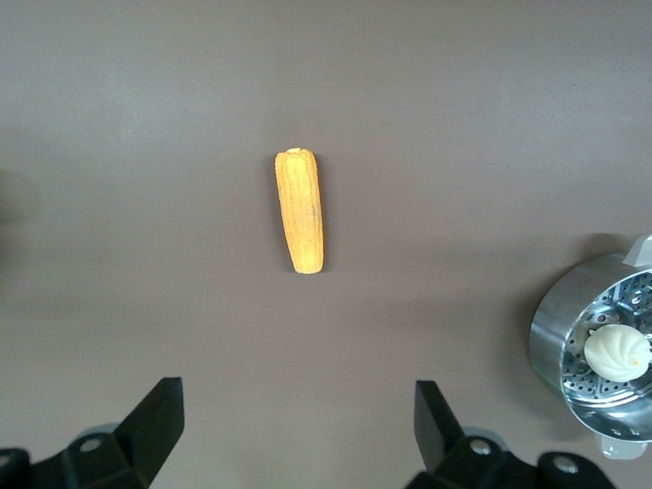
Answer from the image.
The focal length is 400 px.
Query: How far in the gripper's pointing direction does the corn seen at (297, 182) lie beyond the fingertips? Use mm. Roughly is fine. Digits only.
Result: 314
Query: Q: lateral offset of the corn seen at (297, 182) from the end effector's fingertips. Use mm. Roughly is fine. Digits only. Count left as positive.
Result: 22
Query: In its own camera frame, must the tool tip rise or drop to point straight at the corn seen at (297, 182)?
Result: up
